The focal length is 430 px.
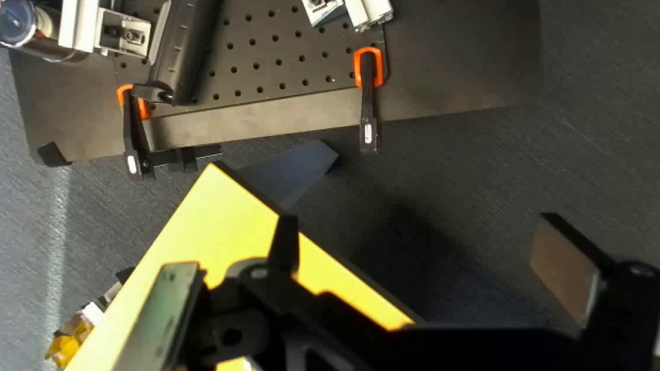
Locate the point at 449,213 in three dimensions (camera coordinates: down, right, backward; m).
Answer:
(0.072, 0.303, -1.082)

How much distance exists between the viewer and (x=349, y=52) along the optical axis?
43.4 cm

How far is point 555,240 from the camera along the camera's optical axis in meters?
0.137

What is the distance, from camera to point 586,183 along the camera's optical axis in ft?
3.333

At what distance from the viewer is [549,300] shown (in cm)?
107.7

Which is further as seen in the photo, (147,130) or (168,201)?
(168,201)

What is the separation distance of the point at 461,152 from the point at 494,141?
0.083 m

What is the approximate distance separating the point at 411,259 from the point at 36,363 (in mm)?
1438

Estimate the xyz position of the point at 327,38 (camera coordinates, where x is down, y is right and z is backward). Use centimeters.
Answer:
(-14.9, -0.2, -43.6)

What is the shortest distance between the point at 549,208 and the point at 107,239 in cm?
136.2

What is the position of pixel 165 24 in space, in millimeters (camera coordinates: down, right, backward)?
(-165, -168, -447)

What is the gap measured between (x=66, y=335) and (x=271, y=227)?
93.4 cm

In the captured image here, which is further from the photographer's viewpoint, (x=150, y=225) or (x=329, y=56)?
(x=150, y=225)

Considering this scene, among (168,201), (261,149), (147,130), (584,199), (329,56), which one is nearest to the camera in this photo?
(329,56)

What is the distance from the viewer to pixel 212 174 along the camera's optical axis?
49.5 centimetres

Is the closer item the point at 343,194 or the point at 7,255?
the point at 343,194

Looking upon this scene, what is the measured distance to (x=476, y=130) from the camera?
1.038m

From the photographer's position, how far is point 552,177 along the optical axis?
1.026m

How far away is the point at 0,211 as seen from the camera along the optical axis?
60.00 inches

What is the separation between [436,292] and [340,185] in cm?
37.8

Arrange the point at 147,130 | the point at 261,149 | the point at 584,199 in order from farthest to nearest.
1. the point at 261,149
2. the point at 584,199
3. the point at 147,130

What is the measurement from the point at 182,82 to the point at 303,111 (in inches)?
4.99

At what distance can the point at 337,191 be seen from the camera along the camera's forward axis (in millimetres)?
1124
